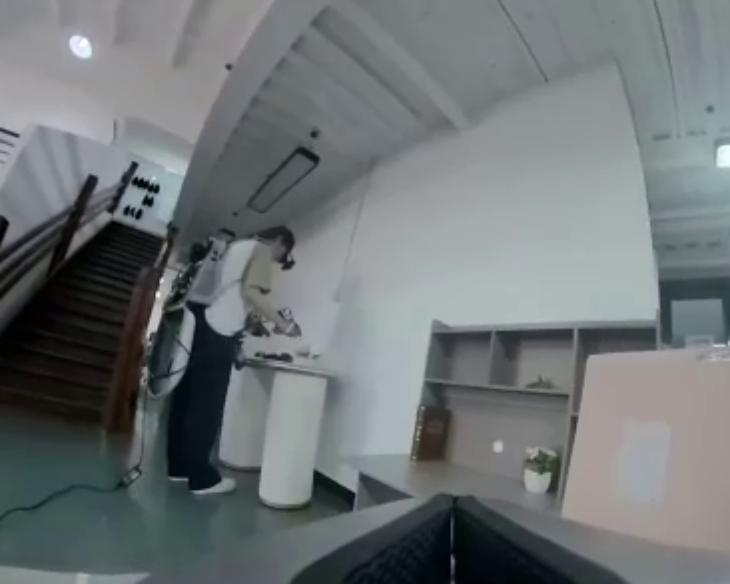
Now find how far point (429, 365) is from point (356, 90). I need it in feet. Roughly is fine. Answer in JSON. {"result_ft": 6}
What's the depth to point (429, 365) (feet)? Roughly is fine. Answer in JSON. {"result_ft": 4}
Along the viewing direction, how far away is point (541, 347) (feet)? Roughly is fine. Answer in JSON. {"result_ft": 3}
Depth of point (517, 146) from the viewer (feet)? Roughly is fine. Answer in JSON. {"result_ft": 5}
